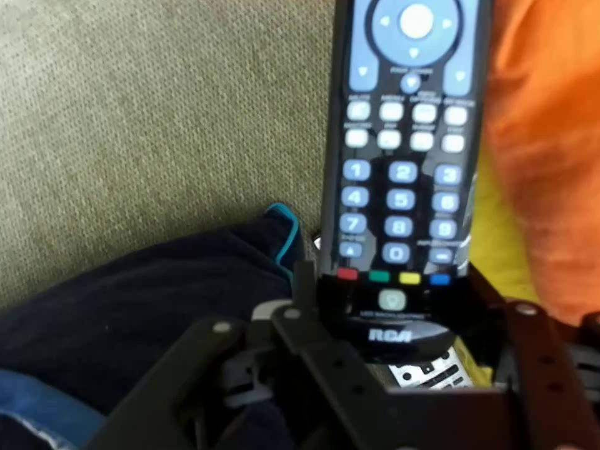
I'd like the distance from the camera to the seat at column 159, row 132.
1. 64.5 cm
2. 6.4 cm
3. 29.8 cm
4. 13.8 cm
3.
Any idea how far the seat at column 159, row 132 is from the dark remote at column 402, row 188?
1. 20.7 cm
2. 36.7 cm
1.
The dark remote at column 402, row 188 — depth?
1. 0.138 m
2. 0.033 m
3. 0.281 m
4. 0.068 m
1.
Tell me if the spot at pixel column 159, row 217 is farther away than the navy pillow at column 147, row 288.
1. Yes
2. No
1.
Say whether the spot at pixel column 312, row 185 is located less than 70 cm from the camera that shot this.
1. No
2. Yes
2.
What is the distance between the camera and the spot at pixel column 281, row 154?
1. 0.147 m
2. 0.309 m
2.
